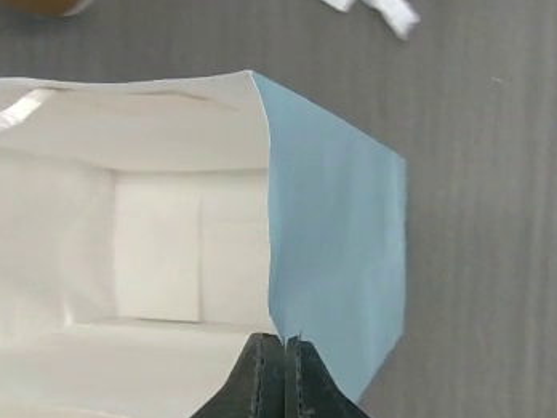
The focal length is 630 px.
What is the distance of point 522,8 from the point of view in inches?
14.77

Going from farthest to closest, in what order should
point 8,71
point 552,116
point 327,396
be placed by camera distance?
point 8,71 > point 552,116 > point 327,396

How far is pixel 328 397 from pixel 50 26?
17.66 inches

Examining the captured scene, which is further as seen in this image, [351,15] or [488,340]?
[351,15]

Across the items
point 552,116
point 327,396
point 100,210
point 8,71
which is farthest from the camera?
point 8,71

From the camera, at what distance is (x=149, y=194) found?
1.309 ft

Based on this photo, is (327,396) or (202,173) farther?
(202,173)

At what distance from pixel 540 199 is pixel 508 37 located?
9.7cm

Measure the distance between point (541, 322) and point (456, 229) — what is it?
75mm

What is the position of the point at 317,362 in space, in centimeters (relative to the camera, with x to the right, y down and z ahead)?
(0.8, 3.0, 11.9)

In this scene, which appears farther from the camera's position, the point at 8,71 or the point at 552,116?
the point at 8,71

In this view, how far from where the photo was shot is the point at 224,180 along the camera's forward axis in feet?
1.275

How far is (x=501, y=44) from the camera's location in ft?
1.241

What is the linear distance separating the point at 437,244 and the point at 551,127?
0.094 metres

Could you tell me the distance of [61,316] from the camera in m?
0.374

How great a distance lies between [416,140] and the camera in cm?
39.2

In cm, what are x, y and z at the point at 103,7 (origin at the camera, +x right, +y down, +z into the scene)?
(-12.4, -14.2, 46.4)

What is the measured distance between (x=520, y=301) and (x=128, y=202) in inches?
9.82

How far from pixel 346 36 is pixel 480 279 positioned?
17.4 centimetres

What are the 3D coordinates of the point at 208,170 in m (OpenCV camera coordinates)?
(-0.042, -0.023, 0.391)

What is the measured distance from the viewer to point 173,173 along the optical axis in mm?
396

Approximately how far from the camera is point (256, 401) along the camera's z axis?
0.317ft

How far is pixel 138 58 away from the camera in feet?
1.491
